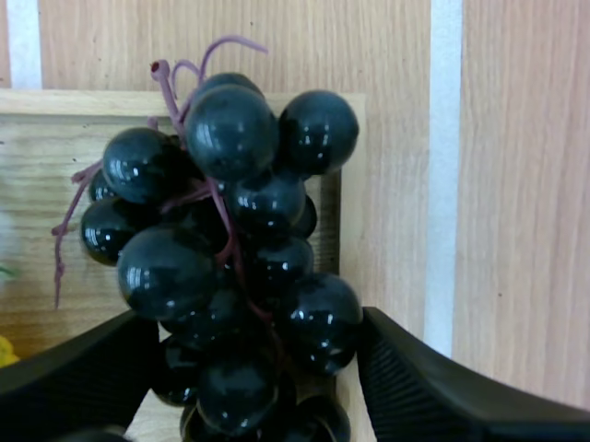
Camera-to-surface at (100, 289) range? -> 13.7 cm
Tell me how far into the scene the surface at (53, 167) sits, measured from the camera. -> 13.3 cm
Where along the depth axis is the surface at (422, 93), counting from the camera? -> 13.8 cm
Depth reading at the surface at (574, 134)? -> 13.9 cm
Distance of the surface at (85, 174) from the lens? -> 13.1 cm
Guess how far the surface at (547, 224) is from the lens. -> 14.2 cm
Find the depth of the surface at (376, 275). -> 14.4 cm
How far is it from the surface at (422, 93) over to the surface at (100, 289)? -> 14.6 cm
